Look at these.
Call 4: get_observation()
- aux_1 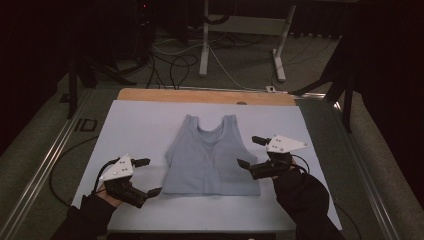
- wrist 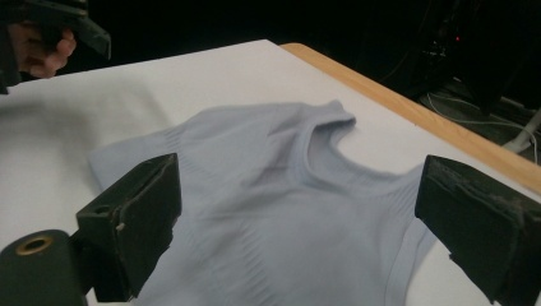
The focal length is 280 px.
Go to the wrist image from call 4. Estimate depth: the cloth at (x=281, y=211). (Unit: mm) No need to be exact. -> 249 mm
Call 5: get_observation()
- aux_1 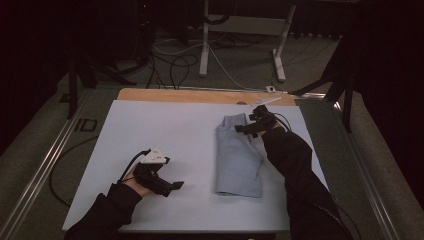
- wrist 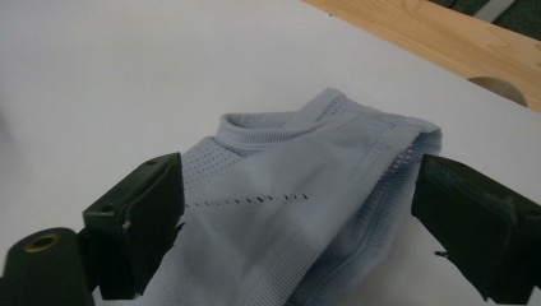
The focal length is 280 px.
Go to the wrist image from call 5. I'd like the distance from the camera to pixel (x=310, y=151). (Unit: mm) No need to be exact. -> 146 mm
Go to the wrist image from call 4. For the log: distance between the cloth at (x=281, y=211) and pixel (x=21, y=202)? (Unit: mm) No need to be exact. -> 255 mm
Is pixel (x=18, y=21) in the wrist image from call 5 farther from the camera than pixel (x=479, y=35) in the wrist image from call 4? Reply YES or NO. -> NO
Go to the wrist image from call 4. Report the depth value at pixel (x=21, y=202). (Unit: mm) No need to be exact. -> 270 mm
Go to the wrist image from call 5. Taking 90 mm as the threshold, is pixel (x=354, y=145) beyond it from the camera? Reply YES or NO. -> YES
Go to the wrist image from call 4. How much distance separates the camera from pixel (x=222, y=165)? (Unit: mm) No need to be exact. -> 274 mm
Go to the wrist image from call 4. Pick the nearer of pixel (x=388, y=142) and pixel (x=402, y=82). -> pixel (x=388, y=142)
